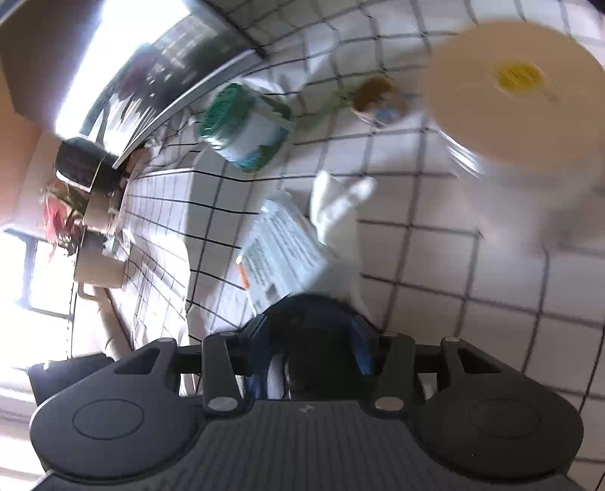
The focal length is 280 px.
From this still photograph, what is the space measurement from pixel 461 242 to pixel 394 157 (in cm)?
8.4

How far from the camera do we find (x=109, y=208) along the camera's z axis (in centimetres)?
90.3

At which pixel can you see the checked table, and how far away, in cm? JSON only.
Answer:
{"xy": [435, 264], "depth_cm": 16.3}

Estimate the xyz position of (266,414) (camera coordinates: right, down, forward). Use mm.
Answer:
(-9, 35, 54)

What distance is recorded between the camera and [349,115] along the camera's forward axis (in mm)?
238

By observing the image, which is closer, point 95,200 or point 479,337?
point 479,337

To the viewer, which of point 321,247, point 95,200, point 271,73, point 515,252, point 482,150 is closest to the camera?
point 482,150

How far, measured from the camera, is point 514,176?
6.2 centimetres

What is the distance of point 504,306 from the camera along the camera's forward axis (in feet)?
0.422

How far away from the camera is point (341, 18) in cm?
19.4

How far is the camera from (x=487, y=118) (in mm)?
63

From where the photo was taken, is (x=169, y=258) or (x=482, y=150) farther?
(x=169, y=258)

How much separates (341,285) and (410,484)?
15.8 cm

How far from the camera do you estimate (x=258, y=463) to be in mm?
40

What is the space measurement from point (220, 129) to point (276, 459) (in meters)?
0.256

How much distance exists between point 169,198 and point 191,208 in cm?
8.0

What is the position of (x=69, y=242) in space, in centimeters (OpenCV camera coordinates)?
(-76.1, -4.1, 66.1)

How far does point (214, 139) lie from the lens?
0.243m
